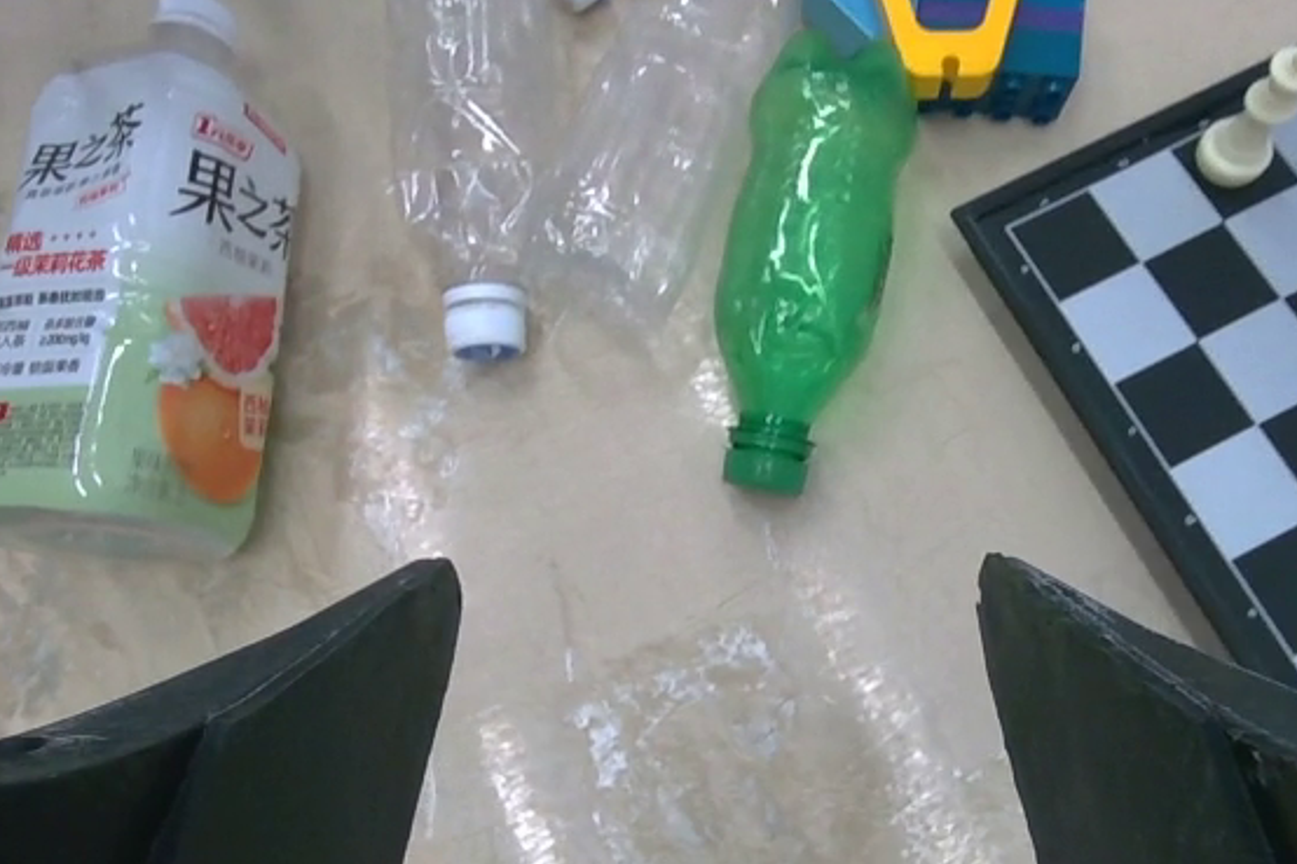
Input: With the gripper opened to 5 cm, will the white cap located at 483,314 fit between the fingers? Return JSON.
Output: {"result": true}
Input: How far does the green bottle extend at its longest in cm? Return JSON.
Output: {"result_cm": 15.3}
Input: Edge to edge, how wide is the green bottle in cm? Return JSON.
Output: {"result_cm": 5.6}
Input: What distance is the chessboard from the camera at in cm? Return JSON.
Output: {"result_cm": 32.4}
